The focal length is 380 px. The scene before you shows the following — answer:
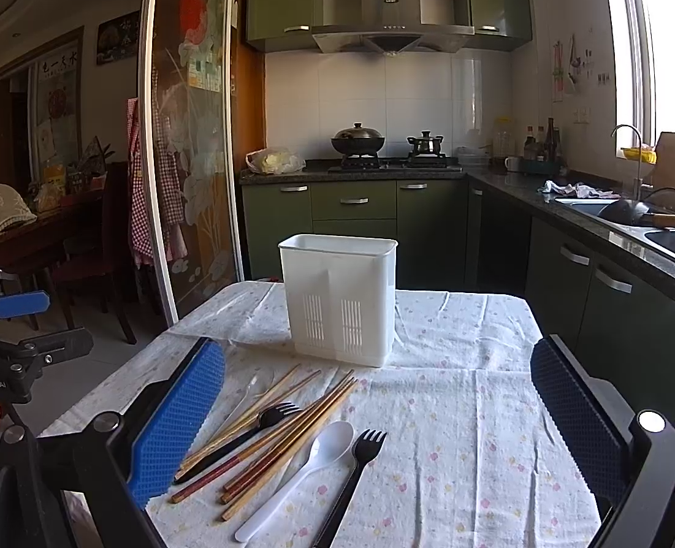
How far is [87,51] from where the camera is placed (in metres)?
2.33

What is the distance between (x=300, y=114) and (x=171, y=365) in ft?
7.43

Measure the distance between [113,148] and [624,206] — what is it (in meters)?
3.33

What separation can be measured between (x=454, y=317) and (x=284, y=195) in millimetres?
1626

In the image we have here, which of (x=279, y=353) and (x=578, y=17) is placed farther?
(x=578, y=17)

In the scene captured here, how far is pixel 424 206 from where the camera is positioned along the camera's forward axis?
201.1 centimetres

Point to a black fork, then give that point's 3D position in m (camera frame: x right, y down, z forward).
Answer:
(247,432), at (-0.099, 0.172, 0.377)

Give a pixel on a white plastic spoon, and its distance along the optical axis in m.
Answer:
(302, 472), 0.318 m

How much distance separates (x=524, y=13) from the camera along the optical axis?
167.6 centimetres

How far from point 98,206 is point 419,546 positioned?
2.34 metres

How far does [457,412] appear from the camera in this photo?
0.39 m

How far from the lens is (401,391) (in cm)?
43.4

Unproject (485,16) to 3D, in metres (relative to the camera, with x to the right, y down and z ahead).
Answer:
(0.850, -1.516, 1.726)

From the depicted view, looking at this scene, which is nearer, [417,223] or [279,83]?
[417,223]

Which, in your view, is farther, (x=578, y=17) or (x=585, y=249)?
(x=578, y=17)

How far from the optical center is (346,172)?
2.02 metres

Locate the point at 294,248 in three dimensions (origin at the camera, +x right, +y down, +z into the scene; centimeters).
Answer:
(-5.3, -3.1, 46.3)

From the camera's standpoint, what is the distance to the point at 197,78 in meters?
1.48

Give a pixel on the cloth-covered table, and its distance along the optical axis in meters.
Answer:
(467,417), 0.377 meters

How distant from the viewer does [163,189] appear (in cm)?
132.7

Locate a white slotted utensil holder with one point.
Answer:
(340, 299)
